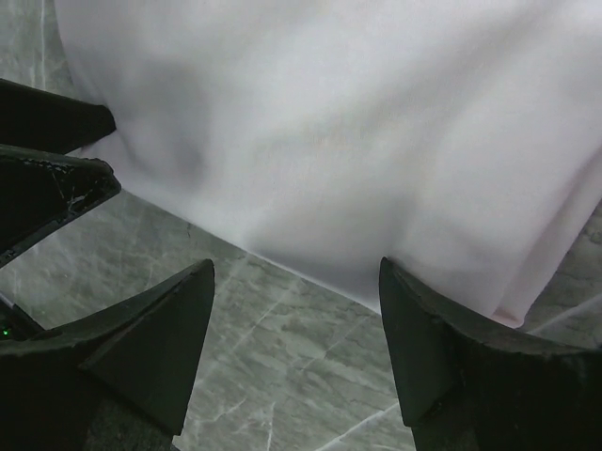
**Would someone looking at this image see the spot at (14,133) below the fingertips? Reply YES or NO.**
NO.

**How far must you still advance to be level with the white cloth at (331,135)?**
1.4 inches.

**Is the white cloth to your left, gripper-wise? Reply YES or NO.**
NO.

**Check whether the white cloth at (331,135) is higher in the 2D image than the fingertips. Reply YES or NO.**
YES.

